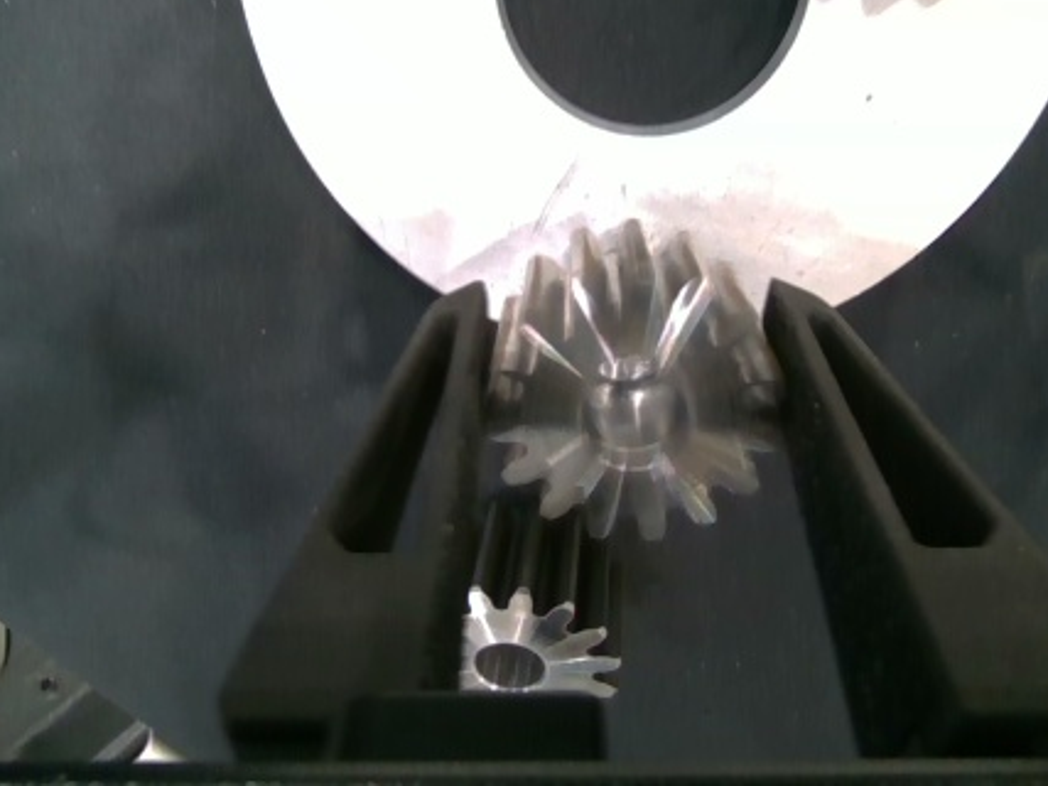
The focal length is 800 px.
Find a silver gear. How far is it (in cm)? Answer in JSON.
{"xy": [634, 379], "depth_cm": 10.6}
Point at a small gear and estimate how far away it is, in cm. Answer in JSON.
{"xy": [526, 659], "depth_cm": 17.6}
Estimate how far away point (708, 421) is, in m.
0.107
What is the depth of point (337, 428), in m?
0.188
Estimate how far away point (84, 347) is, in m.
0.183
